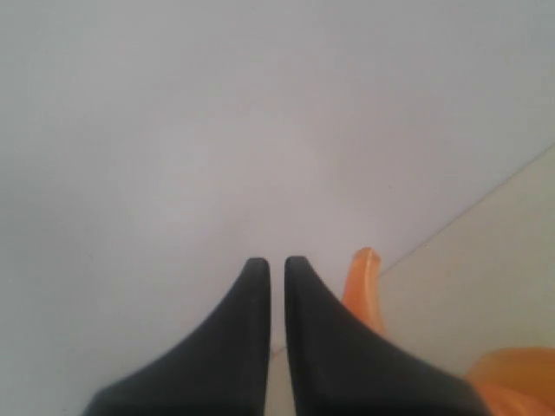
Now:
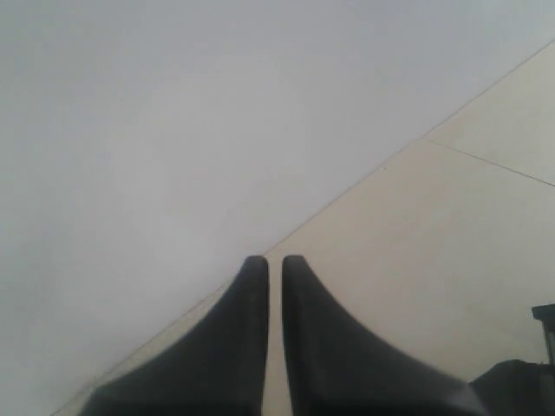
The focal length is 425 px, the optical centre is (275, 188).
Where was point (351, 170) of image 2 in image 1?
[536, 135]
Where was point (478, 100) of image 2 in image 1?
out of view
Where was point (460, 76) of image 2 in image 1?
out of view
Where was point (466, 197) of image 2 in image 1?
out of view
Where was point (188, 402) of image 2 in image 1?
on the gripper
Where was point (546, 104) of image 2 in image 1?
out of view
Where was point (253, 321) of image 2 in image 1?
on the gripper
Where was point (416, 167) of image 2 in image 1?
out of view
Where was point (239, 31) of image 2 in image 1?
out of view
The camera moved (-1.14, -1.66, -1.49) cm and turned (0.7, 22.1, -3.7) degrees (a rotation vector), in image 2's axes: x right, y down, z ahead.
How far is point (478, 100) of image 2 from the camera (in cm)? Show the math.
Same point in image 1: out of view, so can't triangulate
Estimated depth ≈ 75.6 cm
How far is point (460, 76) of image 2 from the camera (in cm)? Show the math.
Same point in image 1: out of view, so can't triangulate
Estimated depth ≈ 67.6 cm
